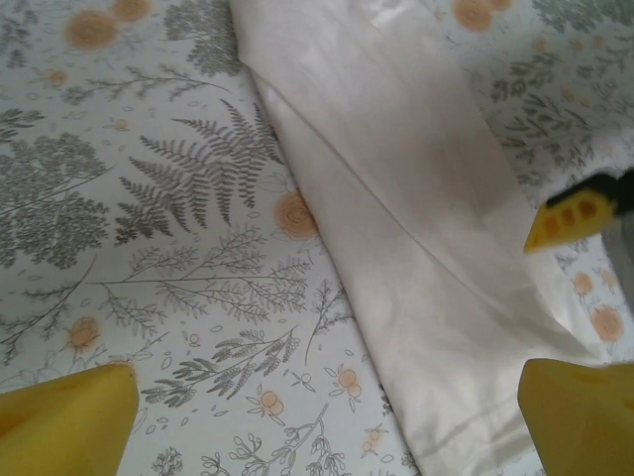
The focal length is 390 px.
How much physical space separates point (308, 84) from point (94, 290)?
0.786ft

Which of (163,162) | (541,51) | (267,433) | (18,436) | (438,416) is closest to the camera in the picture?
(18,436)

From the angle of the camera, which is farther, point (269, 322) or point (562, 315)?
point (562, 315)

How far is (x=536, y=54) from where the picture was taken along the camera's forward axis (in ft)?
1.31

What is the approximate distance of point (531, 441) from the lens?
287 mm

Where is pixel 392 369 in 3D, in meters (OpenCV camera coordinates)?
(0.054, 0.097, 0.287)

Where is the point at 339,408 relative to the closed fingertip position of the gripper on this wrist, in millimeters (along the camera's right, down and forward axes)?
(12, 86, 180)

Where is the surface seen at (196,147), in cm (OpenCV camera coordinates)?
(-10.0, -7.4, 31.0)

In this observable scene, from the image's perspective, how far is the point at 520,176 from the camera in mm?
353

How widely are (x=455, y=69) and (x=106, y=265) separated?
354 mm

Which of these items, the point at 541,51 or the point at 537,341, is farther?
the point at 541,51

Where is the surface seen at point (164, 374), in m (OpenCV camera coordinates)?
(-0.106, 0.093, 0.262)

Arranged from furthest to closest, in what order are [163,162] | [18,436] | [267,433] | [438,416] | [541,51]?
[541,51] → [163,162] → [438,416] → [267,433] → [18,436]

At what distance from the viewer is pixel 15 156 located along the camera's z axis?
0.938 feet

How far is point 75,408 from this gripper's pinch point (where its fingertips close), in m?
0.05

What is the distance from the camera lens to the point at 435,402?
28.5 cm

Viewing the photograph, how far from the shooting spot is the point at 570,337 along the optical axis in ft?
1.04

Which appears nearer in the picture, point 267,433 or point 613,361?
point 267,433

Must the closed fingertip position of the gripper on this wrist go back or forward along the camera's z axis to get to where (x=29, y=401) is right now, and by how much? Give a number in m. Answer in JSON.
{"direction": "back", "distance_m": 0.020}

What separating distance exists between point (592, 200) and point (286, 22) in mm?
296

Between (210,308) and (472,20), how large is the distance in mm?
383

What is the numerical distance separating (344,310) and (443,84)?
0.776 ft

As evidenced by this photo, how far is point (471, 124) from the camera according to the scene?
14.16 inches

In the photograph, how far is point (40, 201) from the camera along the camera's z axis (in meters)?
0.28

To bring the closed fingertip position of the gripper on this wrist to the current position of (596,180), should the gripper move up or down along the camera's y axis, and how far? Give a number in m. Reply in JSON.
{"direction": "up", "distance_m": 0.065}

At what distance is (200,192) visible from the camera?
30.1 cm

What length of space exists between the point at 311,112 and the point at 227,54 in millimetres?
92
